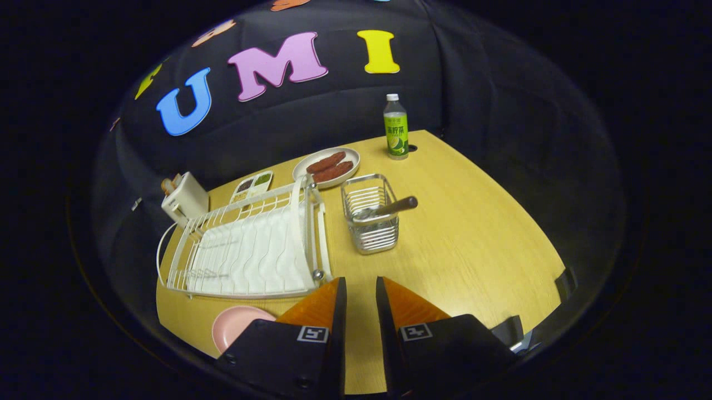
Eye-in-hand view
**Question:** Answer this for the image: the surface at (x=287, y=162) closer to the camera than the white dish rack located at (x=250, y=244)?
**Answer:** No.

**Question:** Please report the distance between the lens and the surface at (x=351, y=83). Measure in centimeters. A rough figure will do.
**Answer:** Approximately 56cm.

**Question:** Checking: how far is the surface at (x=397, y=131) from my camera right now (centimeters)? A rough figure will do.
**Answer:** Approximately 43cm.

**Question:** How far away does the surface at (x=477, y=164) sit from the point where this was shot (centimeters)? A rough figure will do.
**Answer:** Approximately 75cm.

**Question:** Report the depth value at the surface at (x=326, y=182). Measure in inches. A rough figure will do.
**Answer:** Approximately 17in.

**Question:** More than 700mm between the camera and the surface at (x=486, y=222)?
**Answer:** No.

